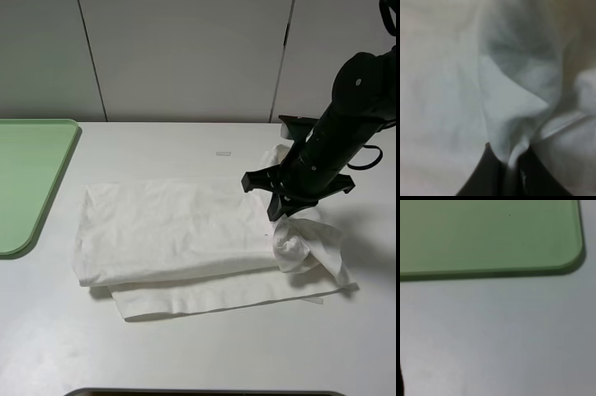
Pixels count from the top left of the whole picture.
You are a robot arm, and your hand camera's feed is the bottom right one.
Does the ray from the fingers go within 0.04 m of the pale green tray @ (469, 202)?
no

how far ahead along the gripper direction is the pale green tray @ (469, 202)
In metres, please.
0.288 m

